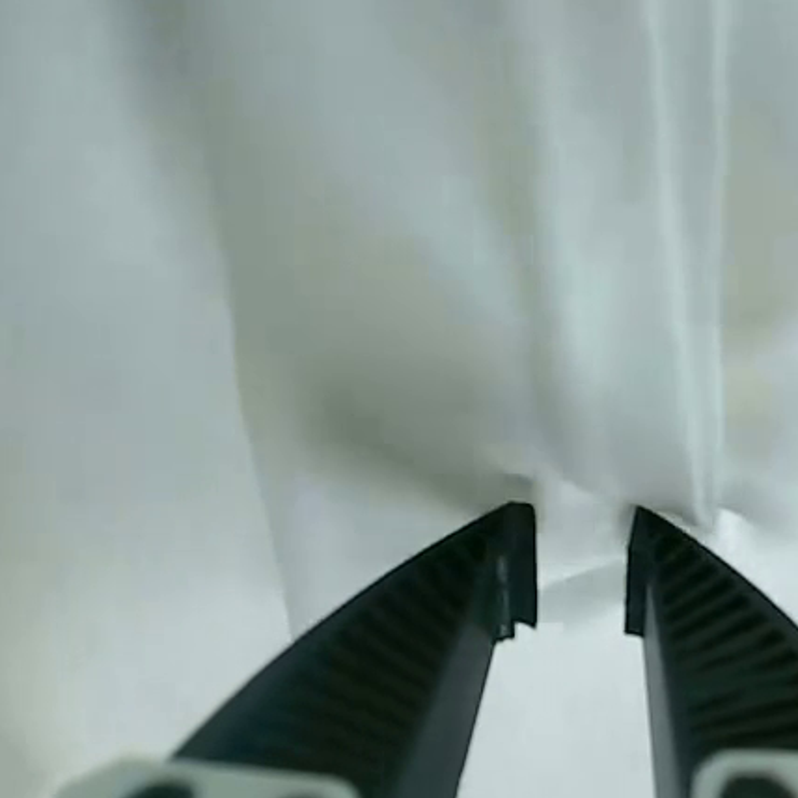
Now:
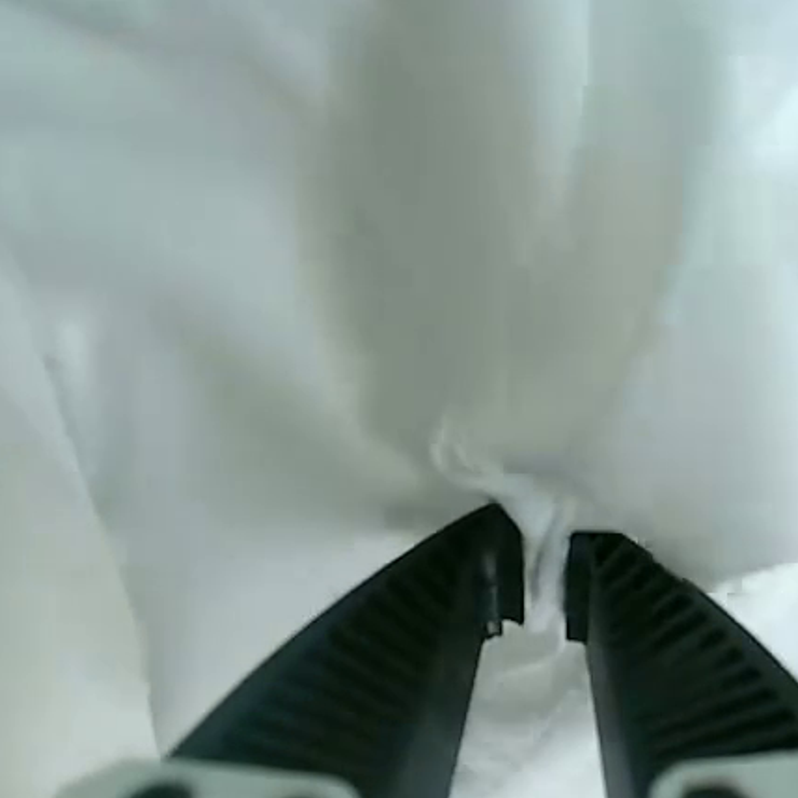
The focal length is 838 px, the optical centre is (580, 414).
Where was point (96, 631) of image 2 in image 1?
[130, 551]
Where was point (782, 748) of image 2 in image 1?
on the gripper
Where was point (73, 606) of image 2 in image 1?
[108, 522]
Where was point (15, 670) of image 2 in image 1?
[40, 581]
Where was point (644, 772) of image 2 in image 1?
on the gripper
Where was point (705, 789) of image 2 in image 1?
on the gripper
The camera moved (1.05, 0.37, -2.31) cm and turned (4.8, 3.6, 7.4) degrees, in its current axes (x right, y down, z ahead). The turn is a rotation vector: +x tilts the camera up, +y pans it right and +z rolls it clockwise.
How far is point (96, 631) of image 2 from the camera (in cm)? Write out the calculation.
Match in image 1: (130, 551)
Lens distortion: small
Corrected for the turn = (130, 551) rotated by (-4.8, -3.6, -7.4) degrees = (77, 695)
Parallax in y = 695 - 631 = 64 px
Pixels from centre = 695 - 414 = 281 px
Depth = (focal length * move down - pixels from centre * move ahead) / parallax = (838 * 0.37 - 281 * (-2.31)) / 64 = (310.06 - (-649.11)) / 64 = 959.17 / 64 = 15.0 cm
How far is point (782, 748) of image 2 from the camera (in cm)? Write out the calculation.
Match in image 1: it moves with the camera, so can't triangulate
Depth by eye ~ 8.4 cm
